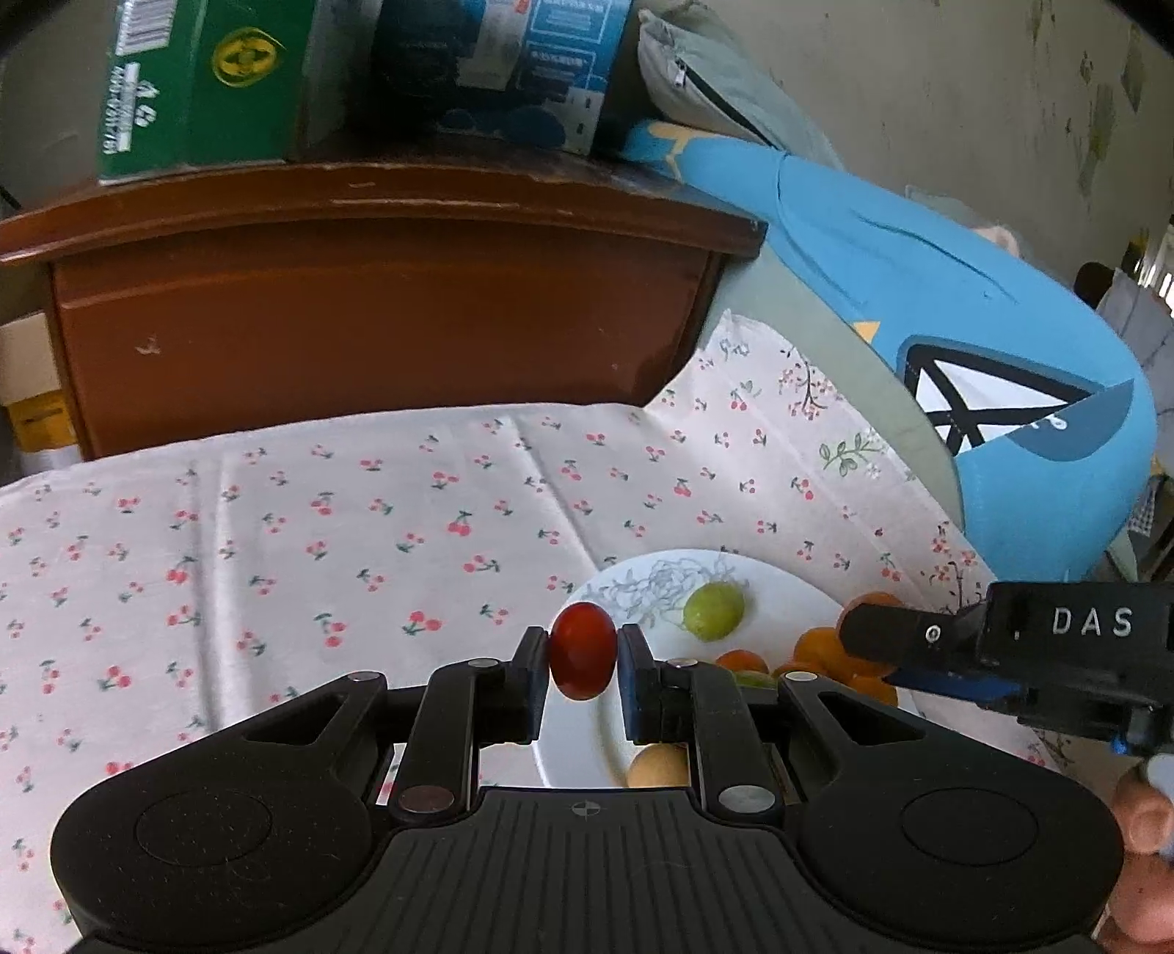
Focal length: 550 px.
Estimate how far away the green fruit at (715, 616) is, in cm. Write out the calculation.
Actual size: about 3.0 cm
Opposite edges: (715, 581), (715, 641)
Size in pixels = 641 - 581 = 60 px
Distance = focal length * actual size / size in pixels = 550 * 3.0 / 60 = 27.5 cm
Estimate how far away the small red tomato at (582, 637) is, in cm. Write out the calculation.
Actual size: about 2.6 cm
Opposite edges: (582, 602), (582, 700)
Size in pixels = 700 - 602 = 98 px
Distance = focal length * actual size / size in pixels = 550 * 2.6 / 98 = 14.6 cm
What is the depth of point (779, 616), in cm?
29.4
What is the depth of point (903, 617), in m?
0.152
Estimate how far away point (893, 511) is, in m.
0.292
